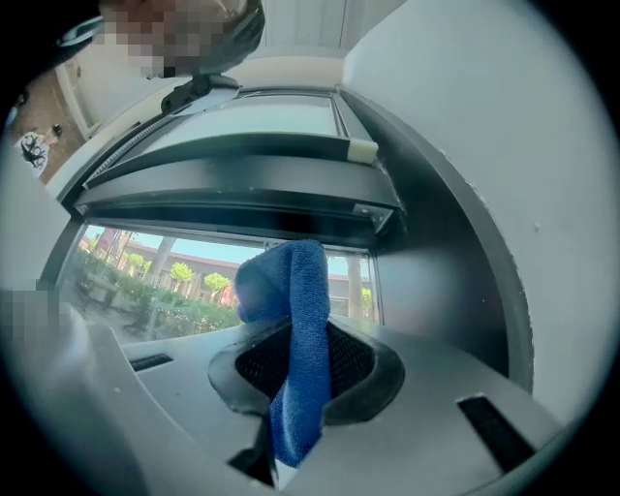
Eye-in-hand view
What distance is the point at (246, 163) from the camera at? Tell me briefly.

Approximately 14.1 cm.

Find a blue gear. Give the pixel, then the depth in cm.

I can't find the blue gear in this picture.

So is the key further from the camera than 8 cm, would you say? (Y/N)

I can't find the key in this picture.

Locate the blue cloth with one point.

(295, 292)

